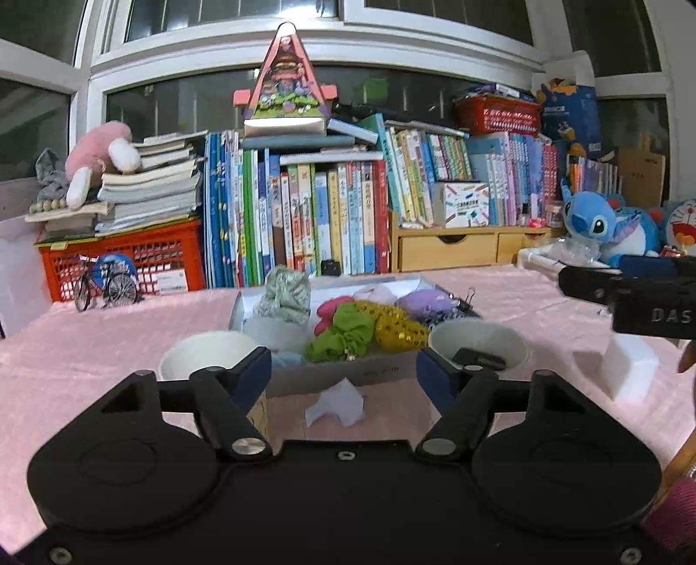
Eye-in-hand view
Operator: How far is the point at (389, 526) away from the red crate seen at (161, 247)?
Robot: 59.3 cm.
Operator: Find the distance between the toy bicycle seen at (105, 287) and the shallow white box seen at (374, 372).
Robot: 51.6 cm.
Operator: Determine whether the crumpled white paper seen at (337, 402) is located at a distance greater than 10 cm from the camera.
Robot: Yes.
Operator: In the actual world, the point at (553, 248) is how far from the crumpled white paper seen at (337, 402)?
Robot: 59.6 cm.
Operator: Range to the shallow white box seen at (374, 372)?
Robot: 30.4 cm.
Operator: Give me the range from the camera to the red crate seen at (161, 247).
Robot: 51.7 cm.
Operator: Is the point at (179, 119) more distant from the camera than 40 cm?
Robot: Yes.
